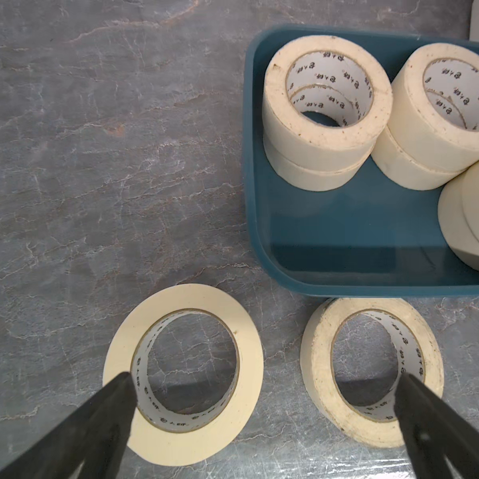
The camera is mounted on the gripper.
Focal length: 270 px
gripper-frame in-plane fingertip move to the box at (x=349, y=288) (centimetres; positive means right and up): (6.3, -3.0)
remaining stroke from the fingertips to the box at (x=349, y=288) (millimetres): 94
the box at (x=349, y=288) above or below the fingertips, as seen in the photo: above
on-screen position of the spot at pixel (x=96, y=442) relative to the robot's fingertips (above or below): below
